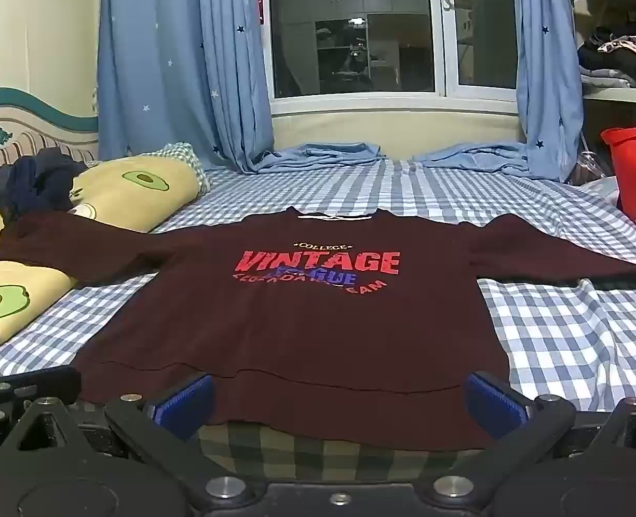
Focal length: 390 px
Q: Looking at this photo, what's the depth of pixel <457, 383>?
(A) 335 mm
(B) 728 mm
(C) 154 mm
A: (A) 335 mm
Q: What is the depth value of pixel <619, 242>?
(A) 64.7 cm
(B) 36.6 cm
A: (A) 64.7 cm
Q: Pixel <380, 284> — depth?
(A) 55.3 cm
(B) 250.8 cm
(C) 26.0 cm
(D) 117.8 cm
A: (A) 55.3 cm
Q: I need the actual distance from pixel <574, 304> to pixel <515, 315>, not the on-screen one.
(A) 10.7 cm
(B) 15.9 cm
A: (A) 10.7 cm
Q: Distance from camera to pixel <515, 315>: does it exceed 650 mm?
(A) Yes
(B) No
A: (B) No
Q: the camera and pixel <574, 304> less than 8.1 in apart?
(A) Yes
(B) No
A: (B) No
